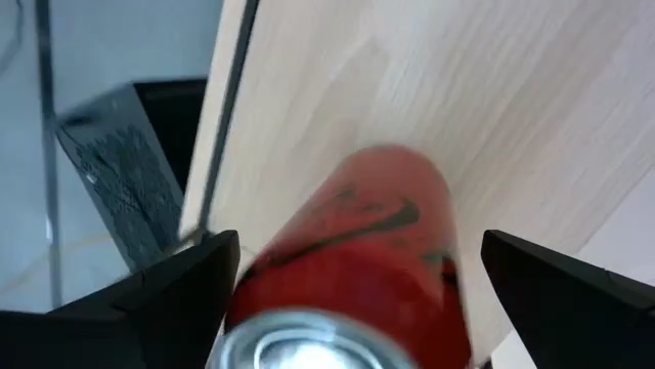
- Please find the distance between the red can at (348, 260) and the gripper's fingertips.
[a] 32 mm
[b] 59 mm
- a
